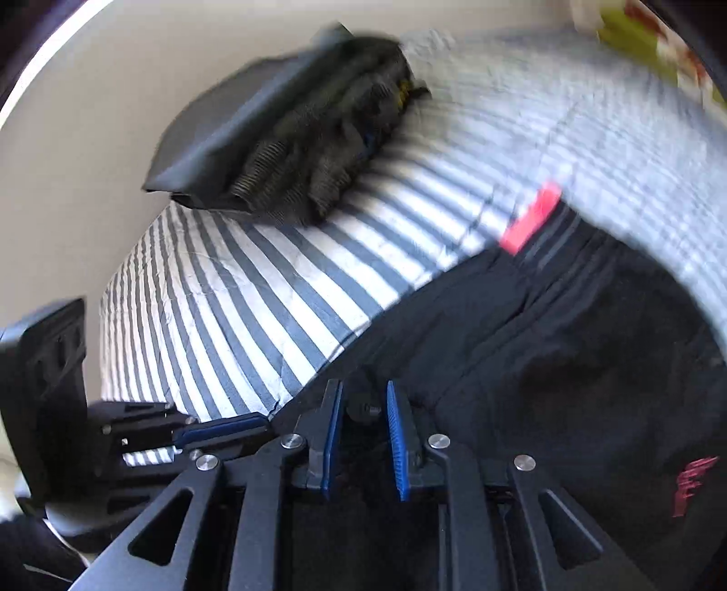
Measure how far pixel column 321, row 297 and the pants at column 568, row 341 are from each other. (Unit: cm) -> Around 14.6 centimeters.
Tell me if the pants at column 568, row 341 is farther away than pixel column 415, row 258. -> no
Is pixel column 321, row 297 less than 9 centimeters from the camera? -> no
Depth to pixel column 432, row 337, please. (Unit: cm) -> Somewhere near 13.9 centimeters.
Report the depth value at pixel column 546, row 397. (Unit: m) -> 0.104 meters or so.
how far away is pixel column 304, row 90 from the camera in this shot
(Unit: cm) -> Its depth is about 15.9 centimeters.
